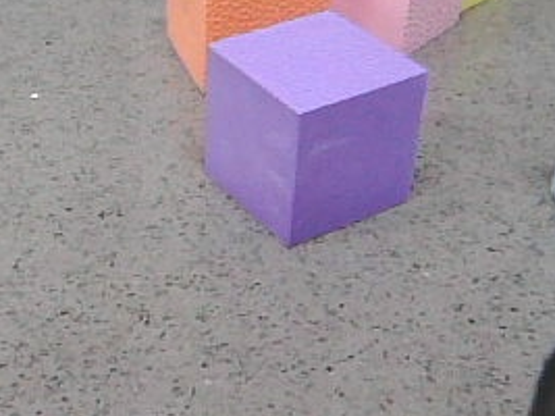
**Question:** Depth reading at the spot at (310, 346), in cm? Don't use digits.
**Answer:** thirty-four centimetres

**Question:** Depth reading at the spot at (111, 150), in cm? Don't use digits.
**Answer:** forty-three centimetres

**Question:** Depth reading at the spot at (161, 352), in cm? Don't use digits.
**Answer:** thirty-four centimetres

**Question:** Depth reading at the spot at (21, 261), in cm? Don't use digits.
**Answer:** thirty-seven centimetres

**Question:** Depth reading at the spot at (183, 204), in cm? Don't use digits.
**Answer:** forty-one centimetres

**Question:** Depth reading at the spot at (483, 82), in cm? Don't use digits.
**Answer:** fifty centimetres

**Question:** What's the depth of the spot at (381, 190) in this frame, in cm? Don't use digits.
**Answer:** forty centimetres

